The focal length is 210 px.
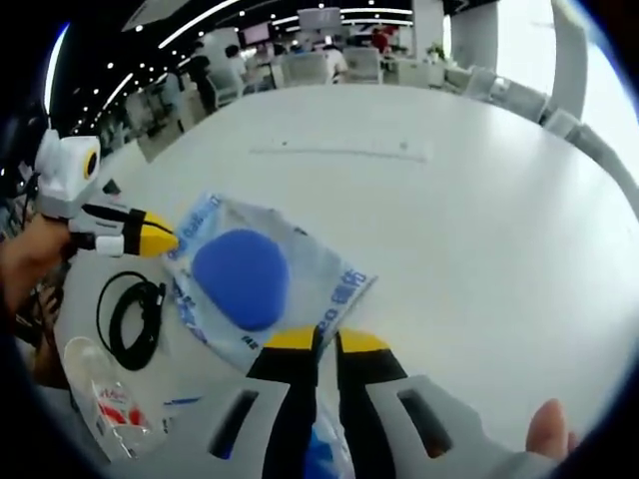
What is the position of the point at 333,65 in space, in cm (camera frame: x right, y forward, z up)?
(11.2, 176.4, 185.9)

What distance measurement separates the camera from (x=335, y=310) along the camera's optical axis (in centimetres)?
13.6

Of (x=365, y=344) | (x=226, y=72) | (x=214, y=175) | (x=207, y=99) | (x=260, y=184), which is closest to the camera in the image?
(x=365, y=344)

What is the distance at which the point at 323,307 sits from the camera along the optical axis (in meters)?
0.141

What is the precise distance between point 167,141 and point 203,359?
4.502 m

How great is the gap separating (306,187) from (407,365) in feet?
0.702

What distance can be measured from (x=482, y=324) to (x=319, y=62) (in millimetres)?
2397

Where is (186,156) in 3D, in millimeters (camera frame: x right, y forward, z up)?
(-337, 414, 195)

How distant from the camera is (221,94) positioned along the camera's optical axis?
210.0 cm

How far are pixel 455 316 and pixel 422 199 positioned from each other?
0.437ft

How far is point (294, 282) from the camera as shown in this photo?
0.521 feet

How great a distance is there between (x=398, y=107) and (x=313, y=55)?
76.52 inches

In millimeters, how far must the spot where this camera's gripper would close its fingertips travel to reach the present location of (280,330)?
45

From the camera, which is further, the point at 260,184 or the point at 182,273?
the point at 260,184

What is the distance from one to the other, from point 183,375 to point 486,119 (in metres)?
0.788

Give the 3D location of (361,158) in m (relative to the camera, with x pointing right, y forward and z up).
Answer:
(0.053, 0.280, 0.108)

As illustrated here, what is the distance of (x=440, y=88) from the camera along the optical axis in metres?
2.011

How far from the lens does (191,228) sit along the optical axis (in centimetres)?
20.4

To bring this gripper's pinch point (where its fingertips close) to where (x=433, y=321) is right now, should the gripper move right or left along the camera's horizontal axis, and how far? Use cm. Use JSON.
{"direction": "right", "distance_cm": 7.0}

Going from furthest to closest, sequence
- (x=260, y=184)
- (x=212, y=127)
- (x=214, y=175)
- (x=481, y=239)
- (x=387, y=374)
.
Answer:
(x=212, y=127) > (x=214, y=175) > (x=260, y=184) > (x=481, y=239) > (x=387, y=374)

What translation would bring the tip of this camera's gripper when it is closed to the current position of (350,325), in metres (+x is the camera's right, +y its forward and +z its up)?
(0.008, 0.014, -0.010)

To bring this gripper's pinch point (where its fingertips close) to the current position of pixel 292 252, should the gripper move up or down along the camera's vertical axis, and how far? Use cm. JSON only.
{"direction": "up", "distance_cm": 4.1}

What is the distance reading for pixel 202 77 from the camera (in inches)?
83.29

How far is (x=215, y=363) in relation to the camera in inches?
5.03

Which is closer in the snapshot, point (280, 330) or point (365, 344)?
point (365, 344)

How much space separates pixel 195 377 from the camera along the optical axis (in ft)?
0.389

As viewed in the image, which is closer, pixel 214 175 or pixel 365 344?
pixel 365 344
